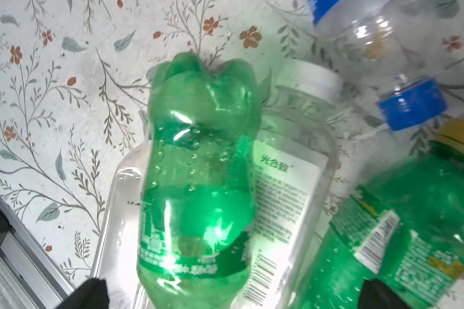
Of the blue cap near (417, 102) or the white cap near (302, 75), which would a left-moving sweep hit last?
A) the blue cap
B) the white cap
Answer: B
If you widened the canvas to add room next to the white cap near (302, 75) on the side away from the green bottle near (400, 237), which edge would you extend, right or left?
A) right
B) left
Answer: B
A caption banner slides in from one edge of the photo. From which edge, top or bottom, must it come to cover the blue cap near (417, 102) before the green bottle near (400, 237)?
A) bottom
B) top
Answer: B
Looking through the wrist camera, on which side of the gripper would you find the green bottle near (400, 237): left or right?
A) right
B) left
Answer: A
